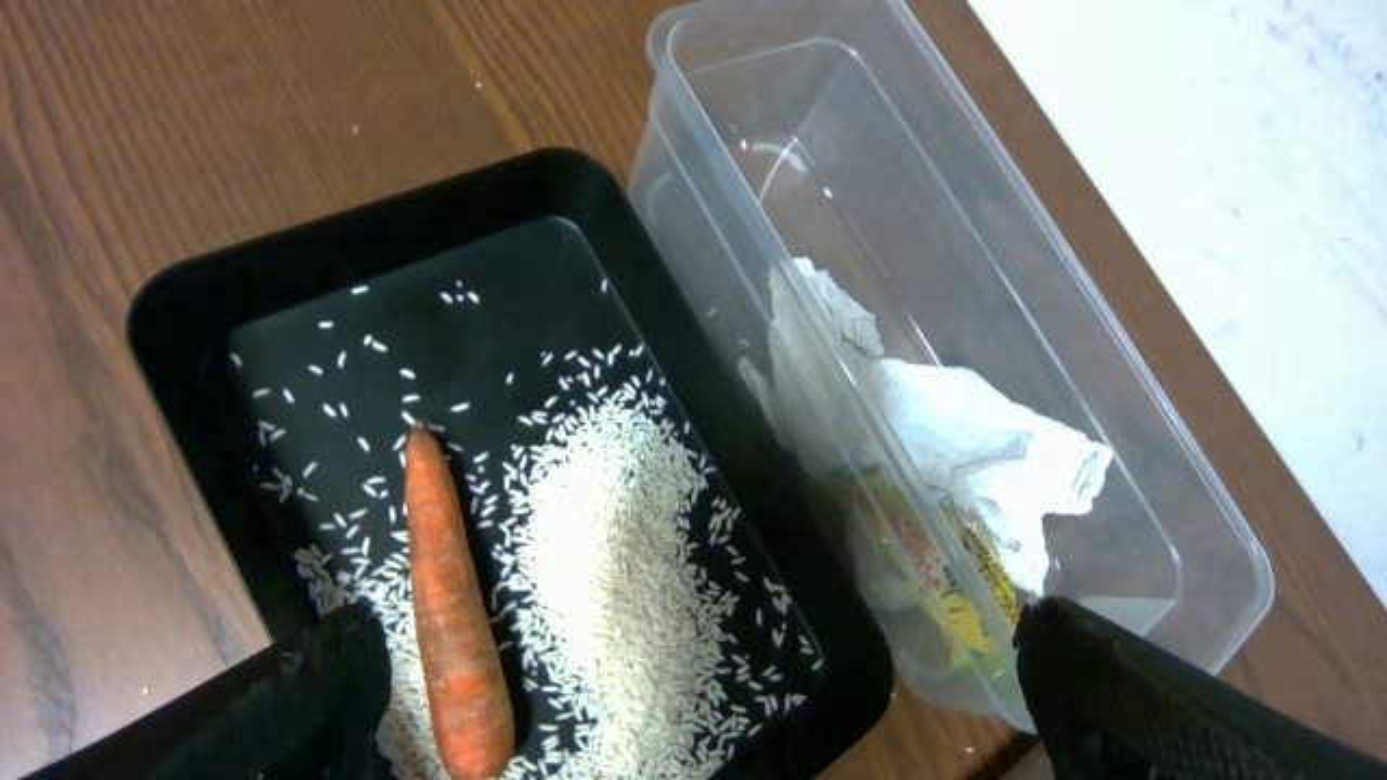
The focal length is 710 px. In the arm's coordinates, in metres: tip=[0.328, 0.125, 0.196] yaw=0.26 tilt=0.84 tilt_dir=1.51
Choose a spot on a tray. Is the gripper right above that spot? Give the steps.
Tray: at (488, 274)
Going straight down, the gripper lands at: (521, 633)
Gap right in the image: about -0.028 m
Gap up in the image: about 0.153 m
Image right, in the arm's axes = (cos(yaw), sin(yaw)) = (cos(0.26), sin(0.26)) = (0.966, 0.257)
Image up, in the arm's axes = (-sin(yaw), cos(yaw)) = (-0.257, 0.966)
Move = gap right * image right + gap up * image up = -0.028 * (0.966, 0.257) + 0.153 * (-0.257, 0.966) = (-0.066, 0.141) m
New position = tip + move = (0.328, 0.125) + (-0.066, 0.141) = (0.262, 0.266) m
Distance to move = sqrt((-0.066)^2 + 0.141^2) = 0.156 m
Lined up (within 0.02 m)? 0.156 >= 0.02, so no
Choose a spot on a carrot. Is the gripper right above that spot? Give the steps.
Carrot: at (469, 700)
Going straight down, the gripper lands at: (521, 633)
Gap right in the image: about -0.019 m
Gap up in the image: about -0.022 m
Image right, in the arm's axes = (cos(yaw), sin(yaw)) = (cos(0.26), sin(0.26)) = (0.966, 0.257)
Image up, in the arm's axes = (-sin(yaw), cos(yaw)) = (-0.257, 0.966)
Move = gap right * image right + gap up * image up = -0.019 * (0.966, 0.257) + (-0.022) * (-0.257, 0.966) = (-0.013, -0.026) m
New position = tip + move = (0.328, 0.125) + (-0.013, -0.026) = (0.315, 0.099) m
Distance to move = sqrt((-0.013)^2 + (-0.026)^2) = 0.029 m
Lined up (within 0.02 m)? 0.029 >= 0.02, so no
